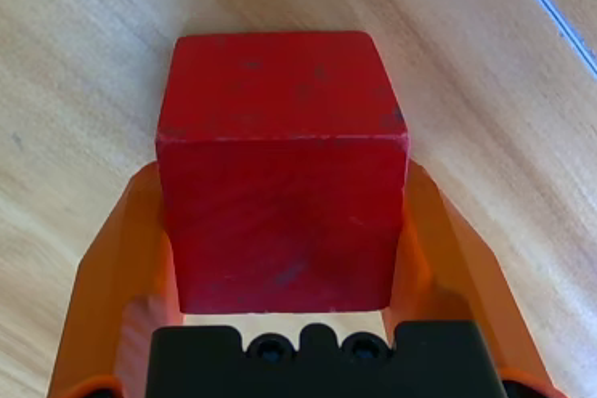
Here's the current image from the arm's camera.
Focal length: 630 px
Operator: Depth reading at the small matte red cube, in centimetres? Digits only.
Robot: 9.8
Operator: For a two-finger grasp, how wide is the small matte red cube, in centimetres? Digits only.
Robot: 3.9
